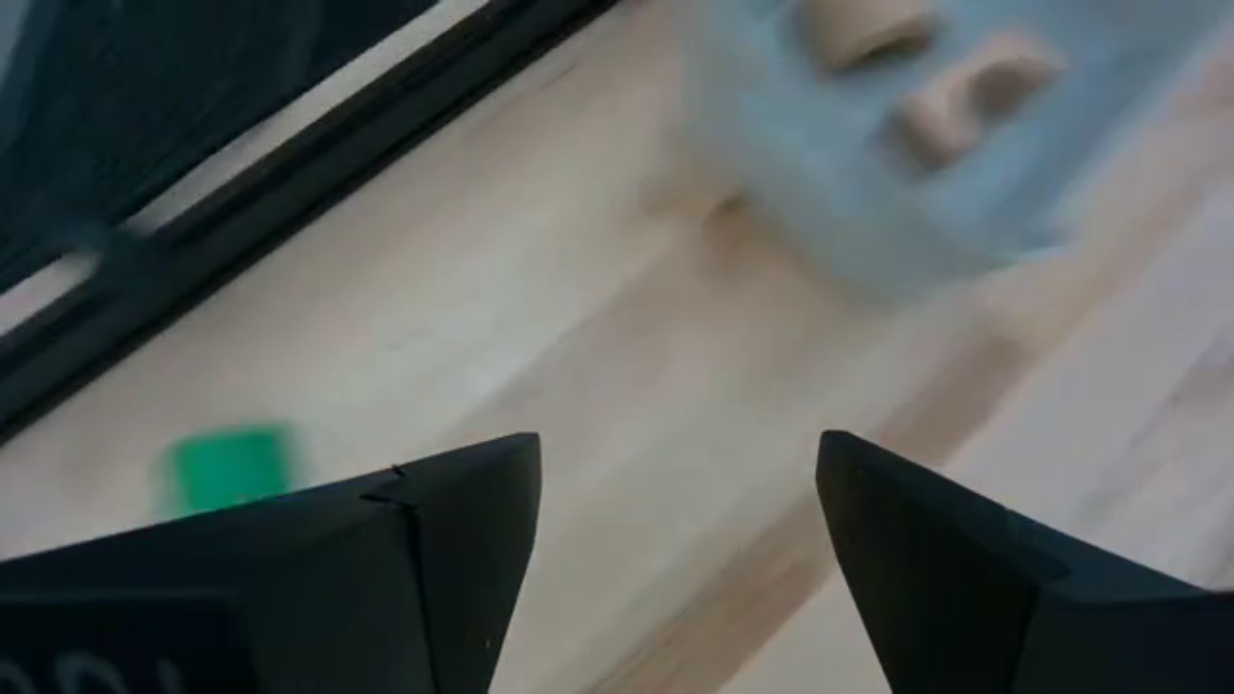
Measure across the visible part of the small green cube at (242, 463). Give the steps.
True size ~ 4.0 cm
Edges: (168, 480), (291, 453)
Apparent size = sqrt((291 - 168)**2 + (480 - 453)**2) = 126 px
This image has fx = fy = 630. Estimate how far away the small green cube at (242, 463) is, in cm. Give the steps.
Depth = focal length * true size / apparent size = 630 * 4.0 / 126 = 20.0 cm
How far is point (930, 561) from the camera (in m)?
0.073
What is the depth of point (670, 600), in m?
0.218
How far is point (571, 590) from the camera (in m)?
0.216
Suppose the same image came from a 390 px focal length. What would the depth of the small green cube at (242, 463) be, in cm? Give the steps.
Depth = focal length * true size / apparent size = 390 * 4.0 / 126 = 12.4 cm
